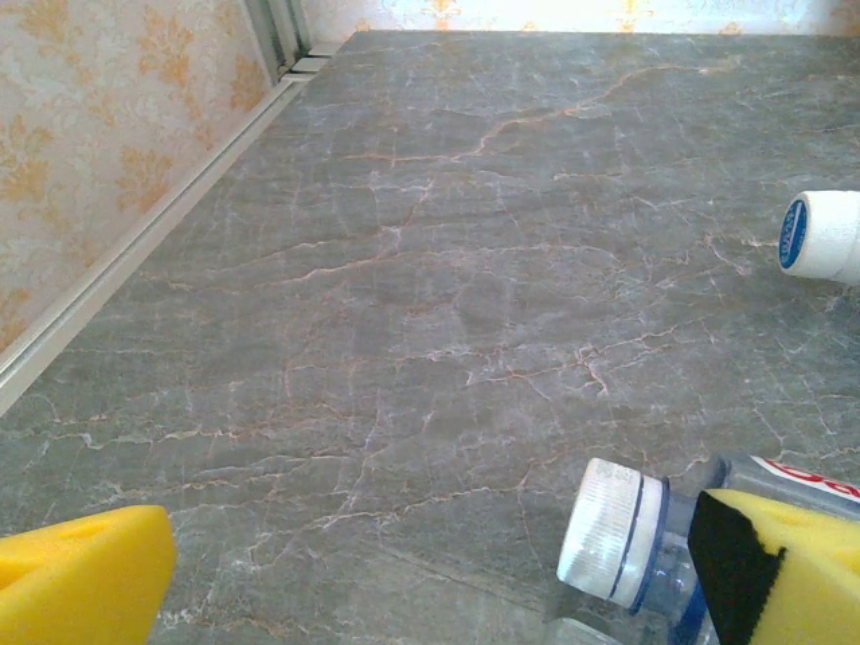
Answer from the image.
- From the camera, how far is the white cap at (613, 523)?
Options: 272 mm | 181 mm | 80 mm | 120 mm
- 120 mm
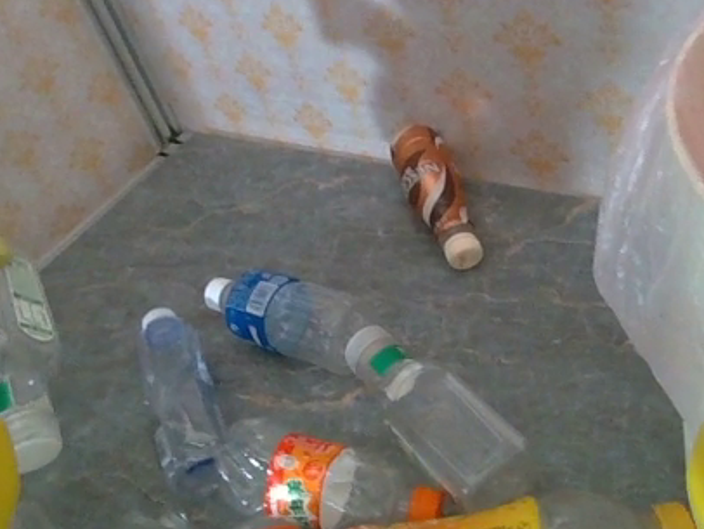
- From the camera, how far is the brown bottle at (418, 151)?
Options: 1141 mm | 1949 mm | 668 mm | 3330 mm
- 668 mm
